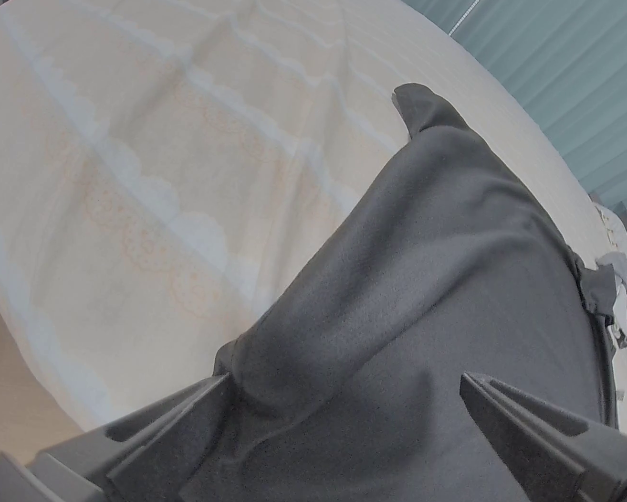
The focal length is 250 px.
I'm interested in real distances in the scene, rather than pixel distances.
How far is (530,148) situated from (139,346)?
2.364 ft

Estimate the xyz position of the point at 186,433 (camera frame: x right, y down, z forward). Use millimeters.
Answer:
(-39, 53, 59)

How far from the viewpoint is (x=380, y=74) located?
0.229 m

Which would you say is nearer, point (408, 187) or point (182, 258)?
point (182, 258)

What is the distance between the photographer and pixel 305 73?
0.576 feet

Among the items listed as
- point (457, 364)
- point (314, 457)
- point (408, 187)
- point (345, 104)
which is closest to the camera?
point (314, 457)

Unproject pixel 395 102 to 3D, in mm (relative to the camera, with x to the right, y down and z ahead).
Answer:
(76, -146, 211)

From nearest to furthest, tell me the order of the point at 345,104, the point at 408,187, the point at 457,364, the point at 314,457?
1. the point at 314,457
2. the point at 457,364
3. the point at 408,187
4. the point at 345,104

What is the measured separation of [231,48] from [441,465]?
0.994 feet

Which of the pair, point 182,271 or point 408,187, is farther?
point 408,187

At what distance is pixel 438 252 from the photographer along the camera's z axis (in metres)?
0.138

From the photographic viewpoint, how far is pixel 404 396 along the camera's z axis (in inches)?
3.84

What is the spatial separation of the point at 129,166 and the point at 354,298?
0.394ft

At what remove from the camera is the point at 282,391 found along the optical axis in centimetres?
8.3

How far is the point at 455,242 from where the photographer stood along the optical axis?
0.148m

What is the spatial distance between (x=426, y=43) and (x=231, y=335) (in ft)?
2.221

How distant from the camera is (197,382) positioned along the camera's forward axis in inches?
3.02

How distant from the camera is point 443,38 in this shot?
2.061 ft

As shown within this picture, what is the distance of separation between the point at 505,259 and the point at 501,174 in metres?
0.128

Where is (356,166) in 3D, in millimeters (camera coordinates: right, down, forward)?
(26, -54, 150)

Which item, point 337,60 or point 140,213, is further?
point 337,60

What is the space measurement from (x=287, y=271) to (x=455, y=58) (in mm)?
793

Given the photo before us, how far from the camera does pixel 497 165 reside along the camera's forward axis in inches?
9.26
